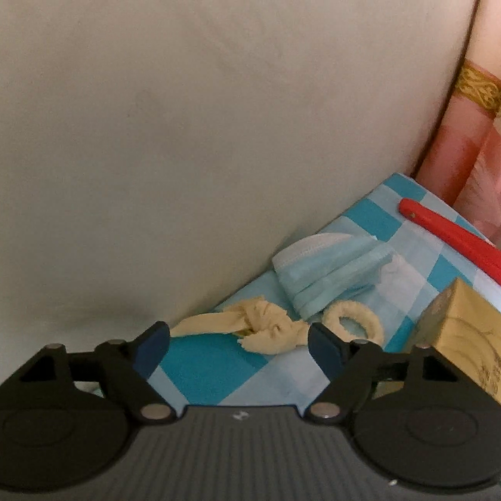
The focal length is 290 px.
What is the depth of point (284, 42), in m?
0.090
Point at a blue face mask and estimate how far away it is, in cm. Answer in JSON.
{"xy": [323, 266], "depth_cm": 20.3}
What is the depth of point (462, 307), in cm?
14.6
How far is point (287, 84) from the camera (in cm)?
11.0
